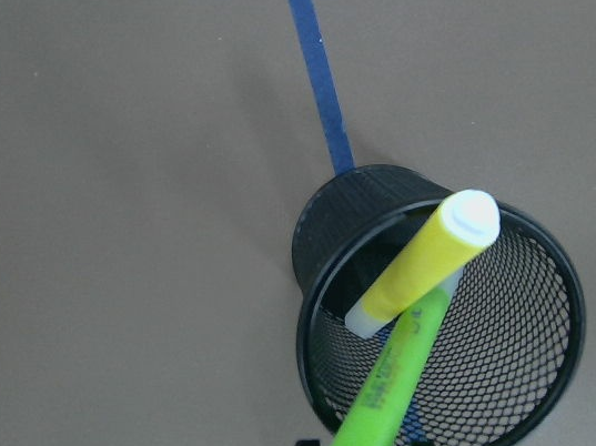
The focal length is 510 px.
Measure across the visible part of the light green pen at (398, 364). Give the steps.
True span ≈ 1.2 cm
Endpoints: (380, 356), (420, 375)
Apparent span = √((420 - 380)² + (375 - 356)²) = 44 px
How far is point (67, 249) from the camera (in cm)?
23.2
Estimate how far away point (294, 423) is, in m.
0.261
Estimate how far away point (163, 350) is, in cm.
24.6
